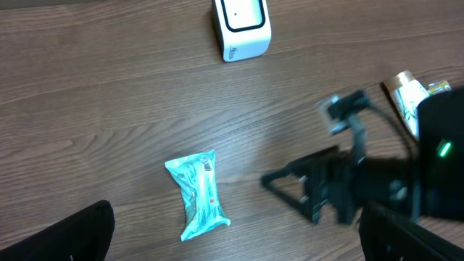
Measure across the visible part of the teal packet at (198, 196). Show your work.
Physical span ≈ 12.2 cm
Edges: (189, 156), (206, 231)
Span in pixels = √((206 - 189)² + (231 - 156)²) = 77 px
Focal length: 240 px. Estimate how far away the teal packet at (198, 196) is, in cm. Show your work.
Distance from the camera = focal length · physical span / span in pixels = 240 · 12.2 / 77 = 38.0 cm
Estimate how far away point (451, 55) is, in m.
0.543
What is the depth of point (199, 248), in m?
0.384
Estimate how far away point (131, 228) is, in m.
0.375
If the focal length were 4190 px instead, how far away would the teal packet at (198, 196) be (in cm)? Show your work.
Distance from the camera = focal length · physical span / span in pixels = 4190 · 12.2 / 77 = 663.9 cm
